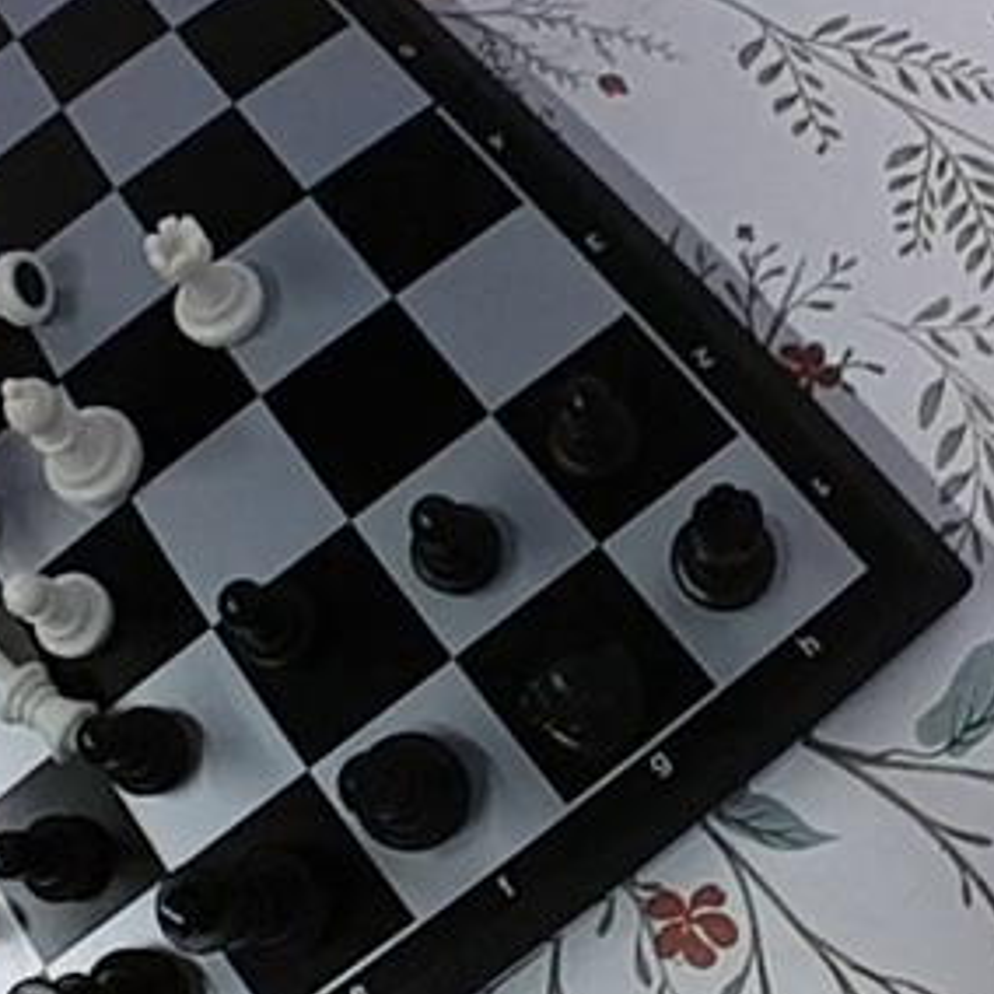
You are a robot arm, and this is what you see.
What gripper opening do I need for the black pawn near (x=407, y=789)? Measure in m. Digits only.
0.019

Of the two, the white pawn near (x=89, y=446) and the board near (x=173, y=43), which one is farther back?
board

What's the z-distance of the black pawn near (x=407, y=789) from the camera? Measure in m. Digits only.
0.181

